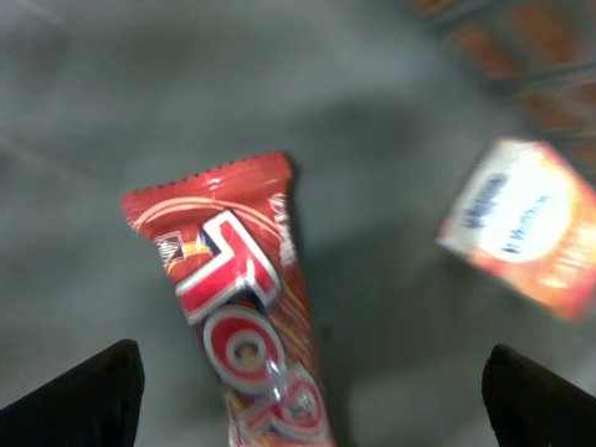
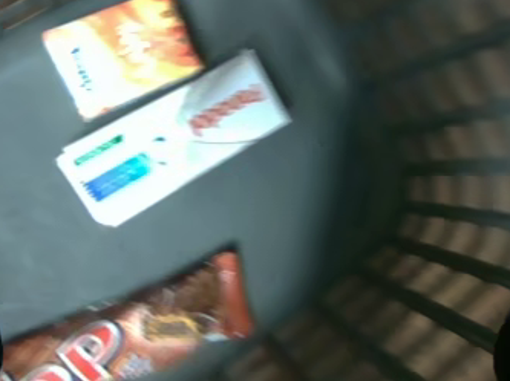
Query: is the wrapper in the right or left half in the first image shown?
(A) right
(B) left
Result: A
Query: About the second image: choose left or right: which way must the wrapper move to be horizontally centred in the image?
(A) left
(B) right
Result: B
